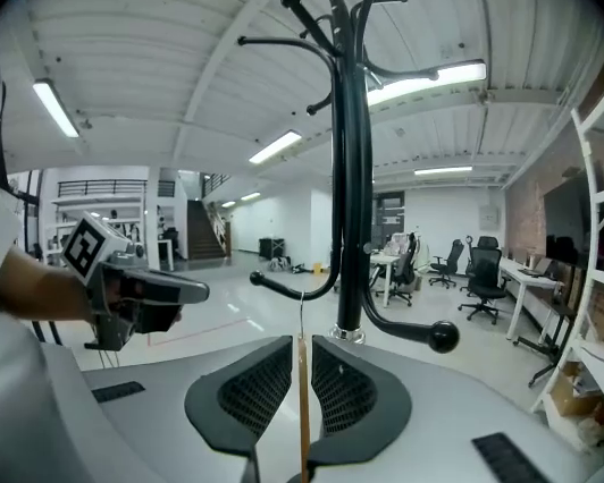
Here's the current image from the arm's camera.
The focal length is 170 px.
Tell me if the point at (x=310, y=223) is nearer to the camera than 300 centimetres. -> no
Given the rack at (x=352, y=193) and the point at (x=421, y=137), return the one closer to the camera. -> the rack at (x=352, y=193)
What's the distance from my viewpoint to the point at (x=301, y=140)? No need to be exact. Spell it out. -> two hundred ninety-seven centimetres
From where the camera is, is the point at (x=334, y=319) the more distant one compared to the point at (x=227, y=193)? -> no
How far away from the viewer does the point at (x=275, y=95) sit? No need to be exact. Spell it out. -> one hundred eighty-three centimetres
What's the depth of the point at (x=402, y=285) in this frame? No need to be exact. Spell it out. -> two hundred eighty-three centimetres
